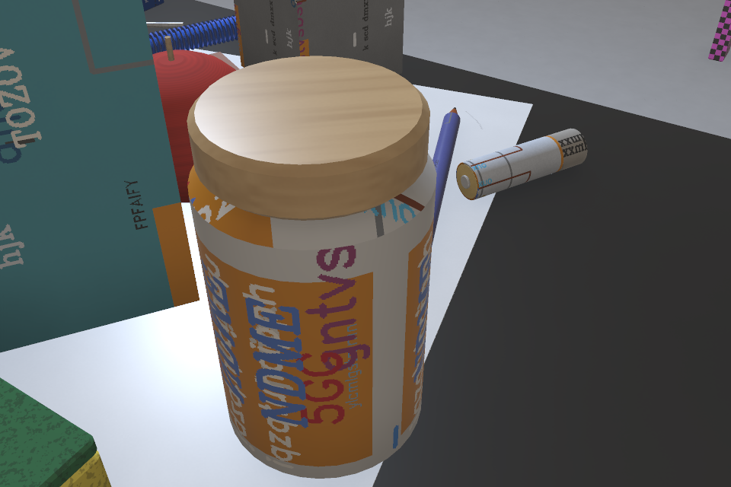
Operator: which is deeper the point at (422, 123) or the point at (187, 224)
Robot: point at (187, 224)
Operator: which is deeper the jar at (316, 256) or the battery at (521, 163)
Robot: battery
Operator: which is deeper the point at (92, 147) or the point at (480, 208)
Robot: point at (480, 208)
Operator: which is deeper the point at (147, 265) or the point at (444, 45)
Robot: point at (444, 45)
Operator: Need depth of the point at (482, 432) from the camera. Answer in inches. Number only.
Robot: 9.6
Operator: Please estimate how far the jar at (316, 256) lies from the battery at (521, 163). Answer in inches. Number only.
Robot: 7.8
